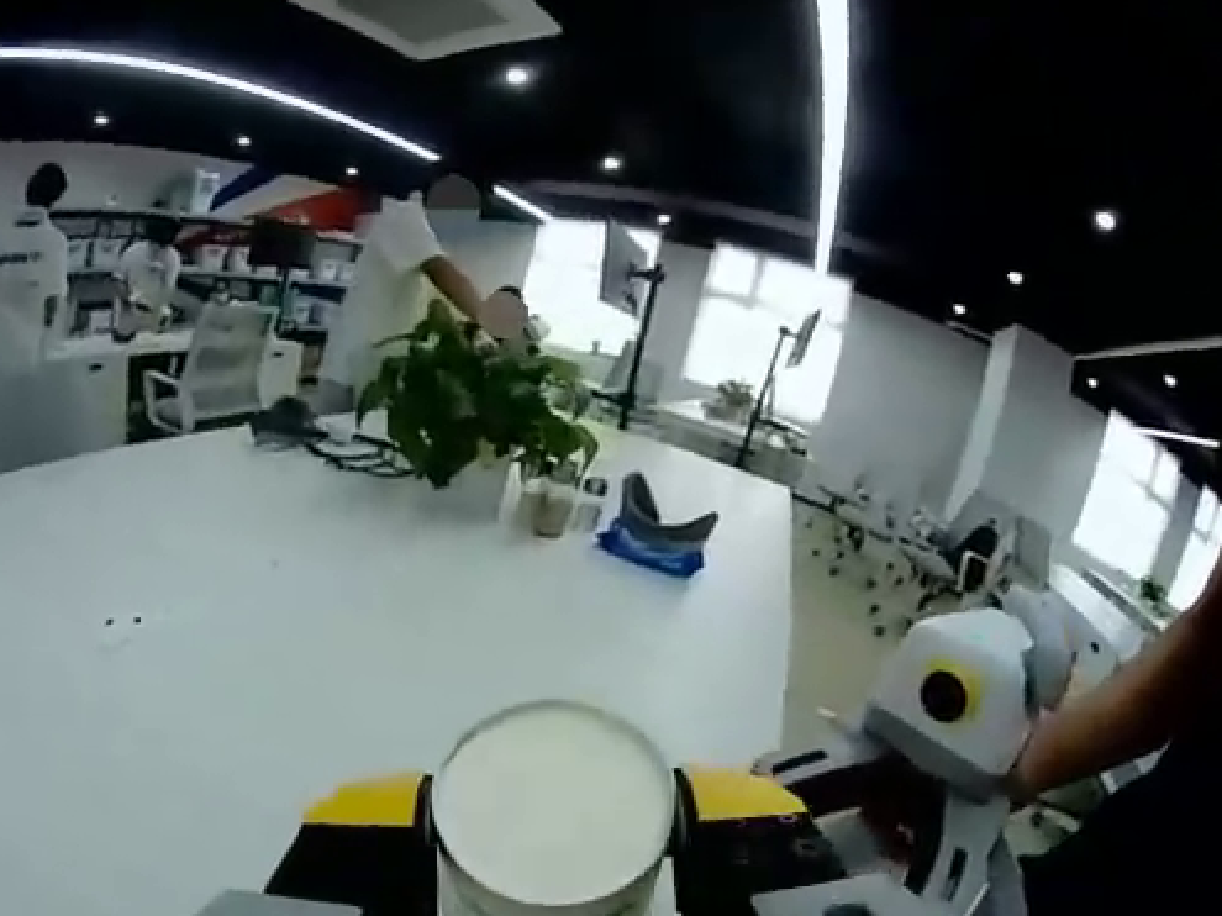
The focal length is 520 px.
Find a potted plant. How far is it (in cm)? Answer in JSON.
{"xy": [467, 401], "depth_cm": 73.7}
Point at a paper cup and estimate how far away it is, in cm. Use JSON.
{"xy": [554, 801], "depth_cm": 9.6}
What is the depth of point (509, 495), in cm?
100.9
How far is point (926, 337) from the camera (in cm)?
420.7
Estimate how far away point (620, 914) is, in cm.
8.8
